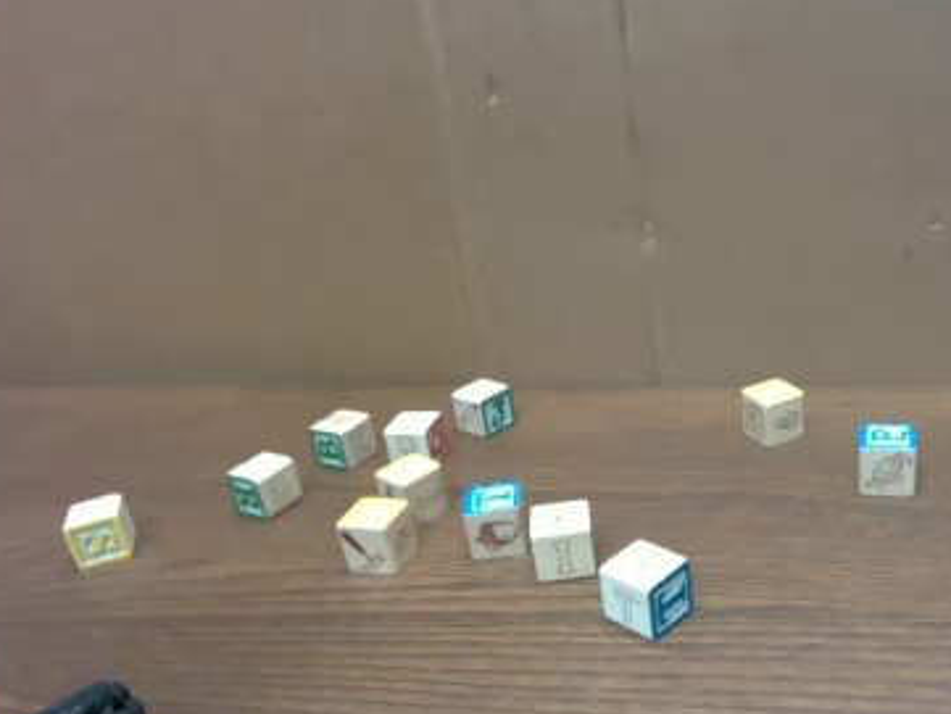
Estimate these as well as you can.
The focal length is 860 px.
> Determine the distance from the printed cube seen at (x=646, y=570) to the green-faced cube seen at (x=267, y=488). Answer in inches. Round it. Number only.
11
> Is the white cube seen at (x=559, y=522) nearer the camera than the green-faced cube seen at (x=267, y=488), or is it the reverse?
white cube
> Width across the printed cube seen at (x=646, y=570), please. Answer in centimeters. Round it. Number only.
4
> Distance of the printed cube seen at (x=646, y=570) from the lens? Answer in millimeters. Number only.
390
